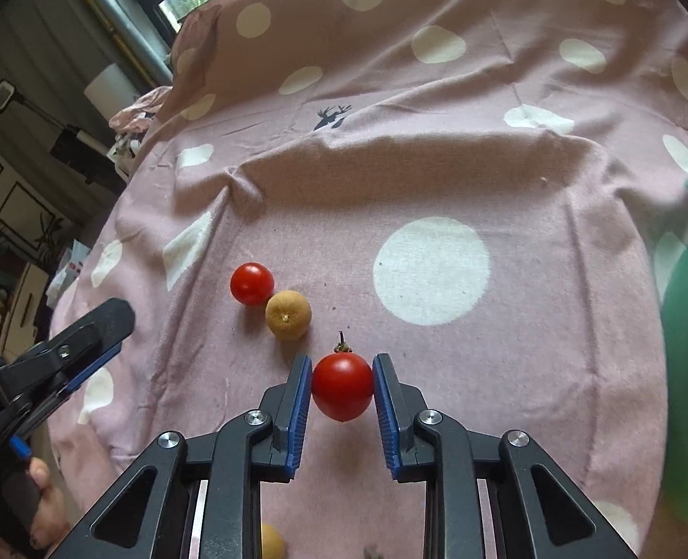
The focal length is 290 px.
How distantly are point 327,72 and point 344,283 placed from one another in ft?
1.076

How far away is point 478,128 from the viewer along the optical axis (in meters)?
0.165

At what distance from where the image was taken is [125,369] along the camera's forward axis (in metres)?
0.201

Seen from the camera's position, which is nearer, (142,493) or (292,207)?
(142,493)

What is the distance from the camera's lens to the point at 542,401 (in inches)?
4.14

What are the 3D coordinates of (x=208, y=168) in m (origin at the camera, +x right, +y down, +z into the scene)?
(-0.154, -0.128, 0.293)

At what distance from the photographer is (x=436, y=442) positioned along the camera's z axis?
0.067m

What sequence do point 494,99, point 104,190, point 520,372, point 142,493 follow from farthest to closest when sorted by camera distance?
point 104,190, point 494,99, point 520,372, point 142,493

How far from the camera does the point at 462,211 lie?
17.2 cm

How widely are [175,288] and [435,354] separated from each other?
169mm

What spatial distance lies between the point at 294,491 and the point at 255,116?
39.6 centimetres

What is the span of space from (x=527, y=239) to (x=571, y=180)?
0.056 m

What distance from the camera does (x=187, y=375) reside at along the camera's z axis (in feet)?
0.560

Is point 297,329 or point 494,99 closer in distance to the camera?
point 297,329

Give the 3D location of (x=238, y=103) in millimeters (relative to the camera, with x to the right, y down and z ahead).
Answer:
(-164, -277, 378)

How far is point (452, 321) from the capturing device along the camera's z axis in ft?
0.477

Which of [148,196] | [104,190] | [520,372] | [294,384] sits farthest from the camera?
[104,190]

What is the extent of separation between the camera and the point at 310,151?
0.203 m

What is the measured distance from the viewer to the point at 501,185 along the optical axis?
6.41 inches

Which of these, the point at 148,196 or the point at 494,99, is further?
the point at 148,196

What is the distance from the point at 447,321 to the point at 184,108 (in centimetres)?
55.4

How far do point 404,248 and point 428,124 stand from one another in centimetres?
10.3

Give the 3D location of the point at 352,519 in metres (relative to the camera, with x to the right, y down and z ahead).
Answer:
(0.004, 0.117, 0.109)
